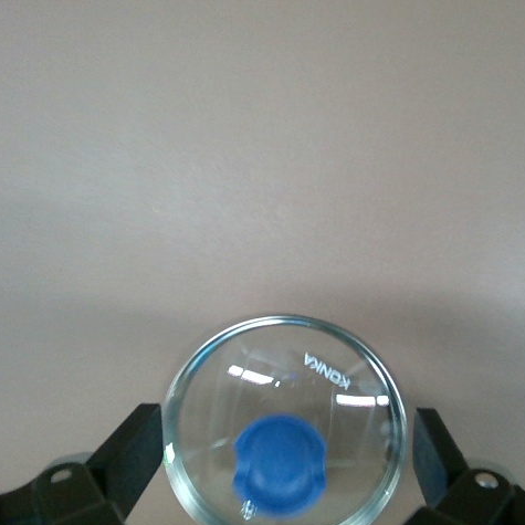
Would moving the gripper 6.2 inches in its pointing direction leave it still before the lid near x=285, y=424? Nope.
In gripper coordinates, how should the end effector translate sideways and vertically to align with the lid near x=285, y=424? Left by 0.3 inches, then down by 1.5 inches.
